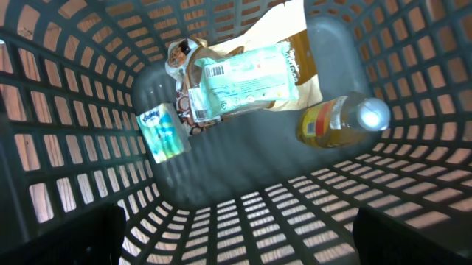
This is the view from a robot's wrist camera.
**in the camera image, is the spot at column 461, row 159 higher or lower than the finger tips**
higher

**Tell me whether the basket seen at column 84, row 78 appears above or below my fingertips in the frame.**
above

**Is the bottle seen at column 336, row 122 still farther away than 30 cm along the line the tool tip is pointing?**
no

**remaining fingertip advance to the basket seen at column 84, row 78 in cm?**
17.9 cm

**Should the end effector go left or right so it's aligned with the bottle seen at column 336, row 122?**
right

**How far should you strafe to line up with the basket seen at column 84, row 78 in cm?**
16.0 cm left

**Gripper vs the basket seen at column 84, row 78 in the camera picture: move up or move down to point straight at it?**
up

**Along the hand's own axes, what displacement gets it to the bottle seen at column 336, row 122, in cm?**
10.4 cm right / 2.7 cm down / 15.7 cm forward

